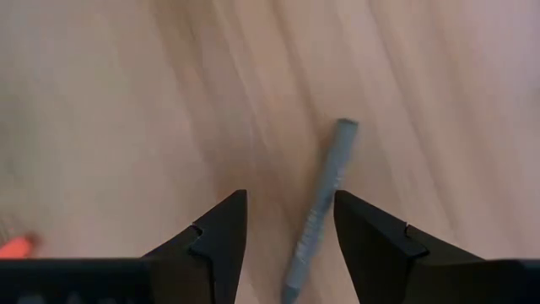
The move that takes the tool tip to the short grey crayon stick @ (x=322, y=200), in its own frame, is 0.013 m right, 0.004 m down and 0.007 m forward.
